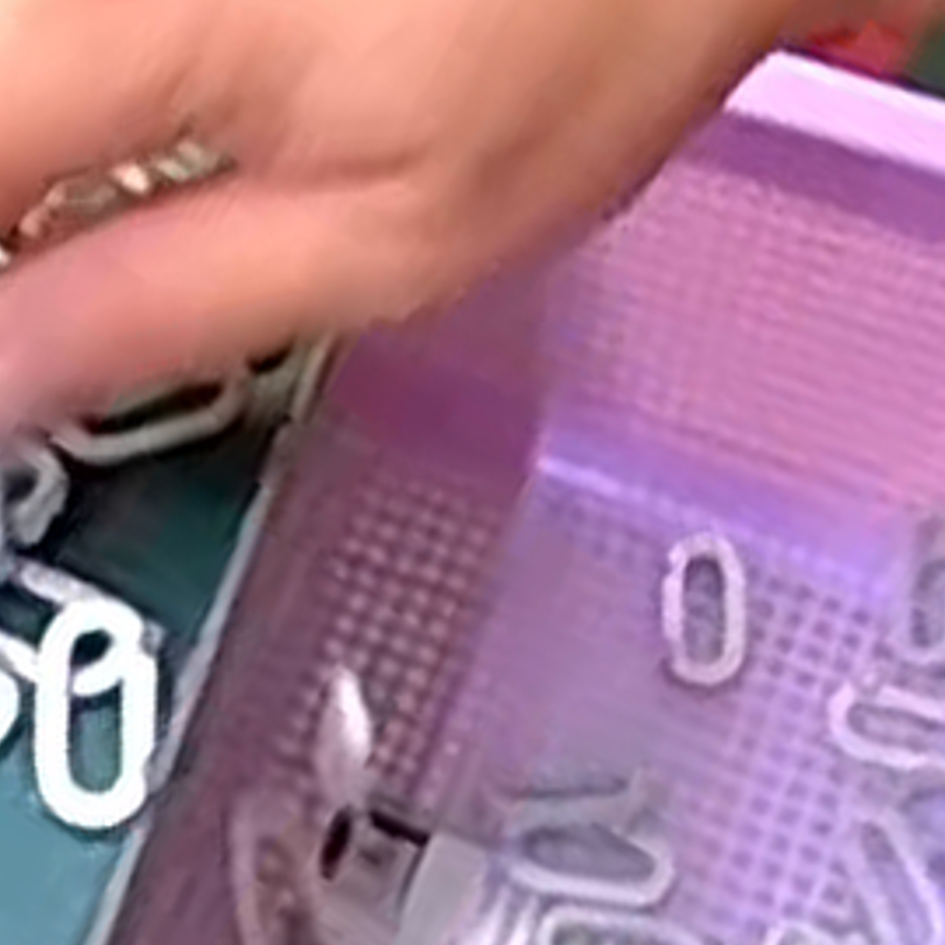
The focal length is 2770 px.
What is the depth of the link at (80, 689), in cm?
30.8
